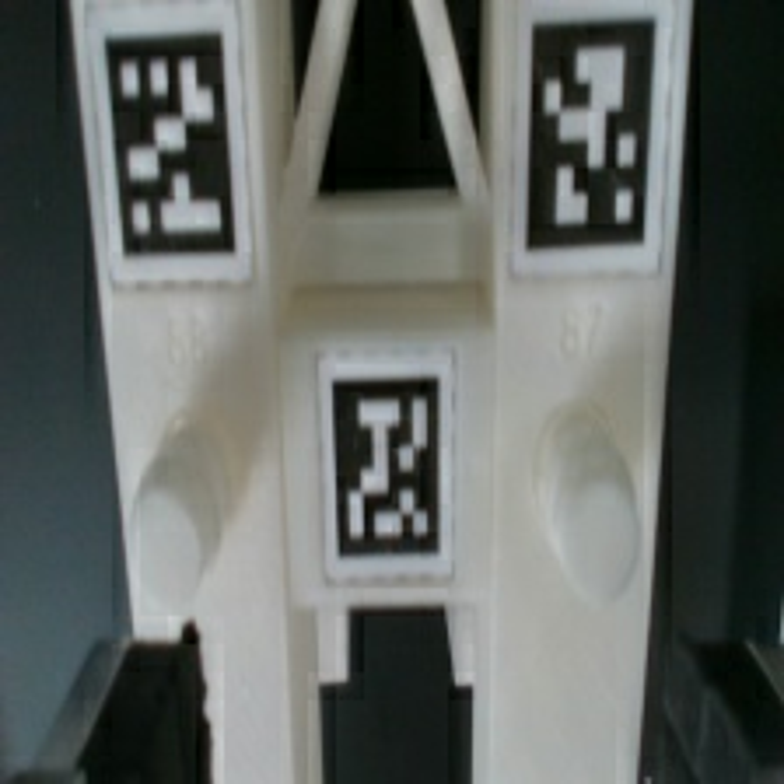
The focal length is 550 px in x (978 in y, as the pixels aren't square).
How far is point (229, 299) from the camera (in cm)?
9.3
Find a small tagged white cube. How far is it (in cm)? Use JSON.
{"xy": [386, 421], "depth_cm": 9.7}
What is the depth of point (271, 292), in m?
0.093
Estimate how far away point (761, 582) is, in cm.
21.8
